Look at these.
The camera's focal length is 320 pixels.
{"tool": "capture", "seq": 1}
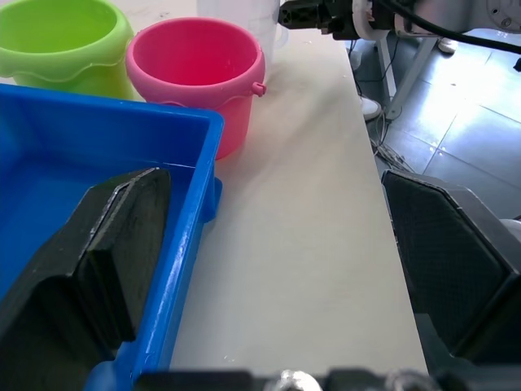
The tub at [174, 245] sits 7.0 inches from the camera.
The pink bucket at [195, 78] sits 12.5 inches from the camera.
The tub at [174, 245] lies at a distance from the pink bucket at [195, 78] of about 7.9 inches.
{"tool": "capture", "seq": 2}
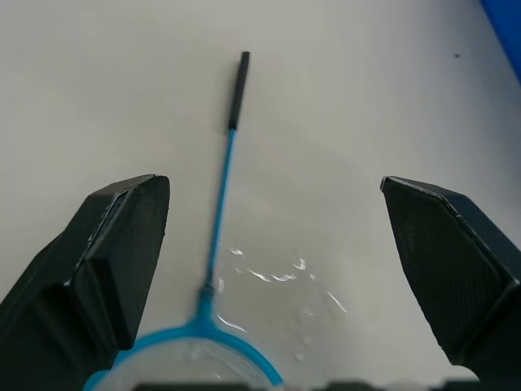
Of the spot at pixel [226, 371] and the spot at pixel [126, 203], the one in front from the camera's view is the spot at pixel [126, 203].
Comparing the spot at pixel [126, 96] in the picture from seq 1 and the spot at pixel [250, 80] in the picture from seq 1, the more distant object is the spot at pixel [126, 96] in the picture from seq 1.
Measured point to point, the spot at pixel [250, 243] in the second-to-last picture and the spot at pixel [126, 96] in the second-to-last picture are 7.1 inches apart.
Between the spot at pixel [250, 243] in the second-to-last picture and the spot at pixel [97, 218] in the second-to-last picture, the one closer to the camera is the spot at pixel [97, 218] in the second-to-last picture.
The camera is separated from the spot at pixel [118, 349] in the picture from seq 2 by 2.8 inches.
